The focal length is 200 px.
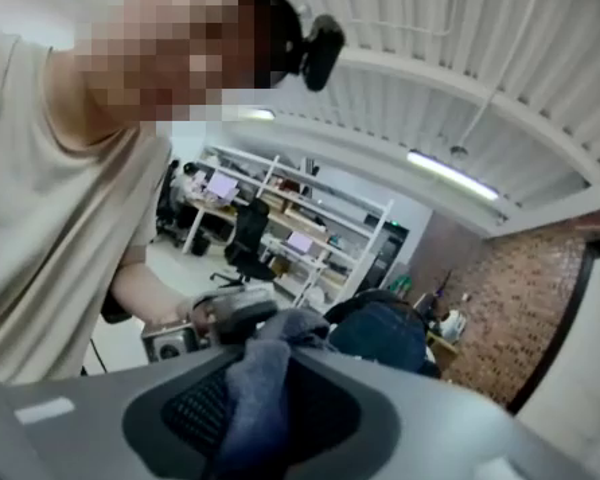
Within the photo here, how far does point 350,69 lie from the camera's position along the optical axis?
1.934 meters

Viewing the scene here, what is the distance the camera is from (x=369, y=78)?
196.1 cm

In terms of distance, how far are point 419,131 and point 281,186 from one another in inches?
87.22

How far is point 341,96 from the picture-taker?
8.157 feet

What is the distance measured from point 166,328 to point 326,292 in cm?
305.0

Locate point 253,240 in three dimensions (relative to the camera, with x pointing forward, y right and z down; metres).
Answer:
(2.332, -0.543, -0.003)

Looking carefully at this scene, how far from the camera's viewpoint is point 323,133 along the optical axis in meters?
3.342

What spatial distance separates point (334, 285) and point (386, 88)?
102.34 inches

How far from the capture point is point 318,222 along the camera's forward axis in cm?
316.7

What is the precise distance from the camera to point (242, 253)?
2.029 metres

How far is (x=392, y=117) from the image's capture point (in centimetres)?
244.0

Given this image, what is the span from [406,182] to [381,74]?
1835 mm

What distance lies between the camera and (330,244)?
3.001 m

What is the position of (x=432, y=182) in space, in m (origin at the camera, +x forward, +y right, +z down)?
(3.123, 2.220, -0.956)

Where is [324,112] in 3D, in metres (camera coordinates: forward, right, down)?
(3.045, 0.458, -2.070)

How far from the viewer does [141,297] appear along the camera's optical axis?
0.285 metres
